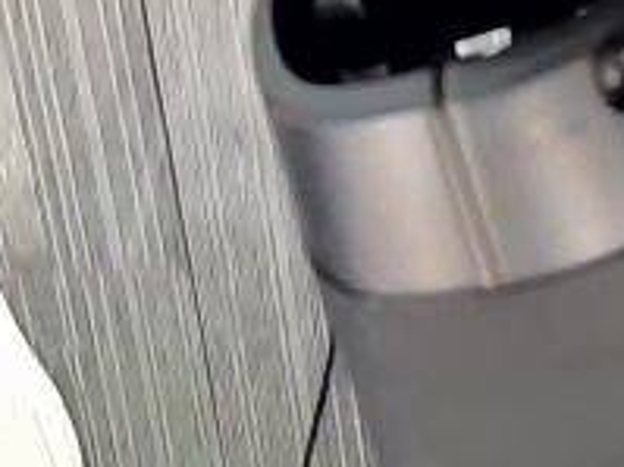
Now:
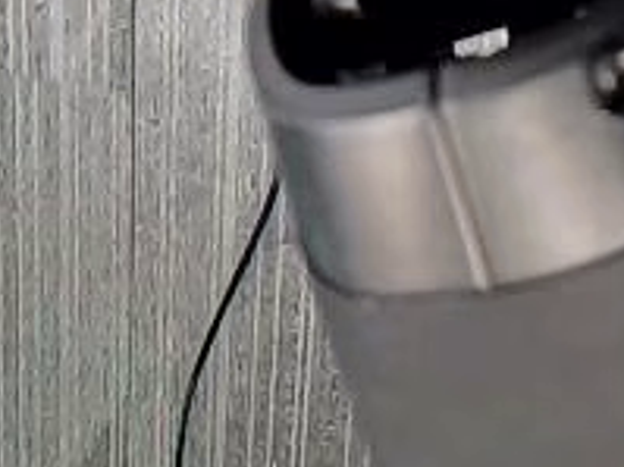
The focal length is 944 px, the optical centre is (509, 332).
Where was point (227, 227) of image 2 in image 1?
[298, 375]
